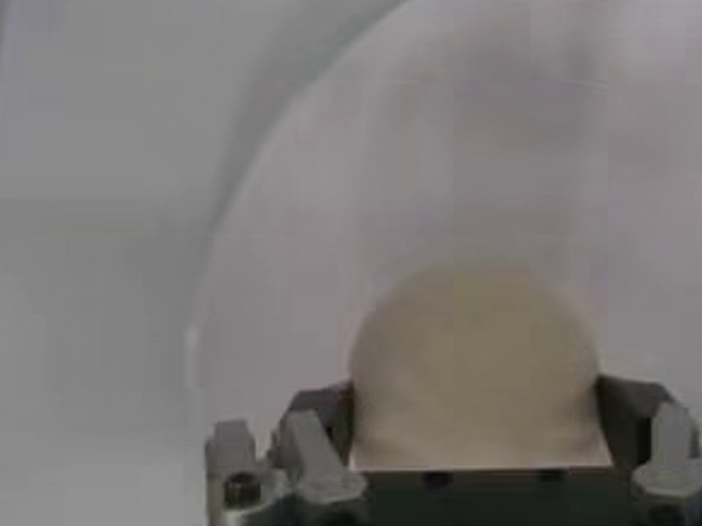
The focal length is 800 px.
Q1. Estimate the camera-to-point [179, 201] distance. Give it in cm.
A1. 29.4 cm.

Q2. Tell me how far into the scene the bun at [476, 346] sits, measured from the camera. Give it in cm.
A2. 23.3 cm.

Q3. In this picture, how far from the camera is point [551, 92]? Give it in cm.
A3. 26.9 cm.

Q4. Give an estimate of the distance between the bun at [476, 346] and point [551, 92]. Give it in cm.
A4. 9.7 cm.

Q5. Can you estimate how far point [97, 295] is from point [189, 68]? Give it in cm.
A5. 8.7 cm.

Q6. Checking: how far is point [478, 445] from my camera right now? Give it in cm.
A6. 22.7 cm.

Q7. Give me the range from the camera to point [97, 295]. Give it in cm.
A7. 29.7 cm.

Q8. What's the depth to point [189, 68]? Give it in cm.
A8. 29.3 cm.

